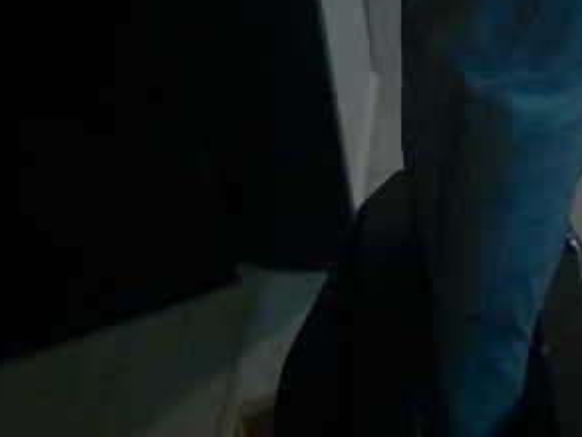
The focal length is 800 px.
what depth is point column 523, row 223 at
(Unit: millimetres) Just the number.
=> 59
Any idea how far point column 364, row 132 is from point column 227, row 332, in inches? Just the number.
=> 13.3
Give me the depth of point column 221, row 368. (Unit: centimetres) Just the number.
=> 104.5
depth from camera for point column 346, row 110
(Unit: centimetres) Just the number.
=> 98.8
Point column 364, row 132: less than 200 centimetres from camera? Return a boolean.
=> True
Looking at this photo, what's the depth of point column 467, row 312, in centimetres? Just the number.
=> 6.4
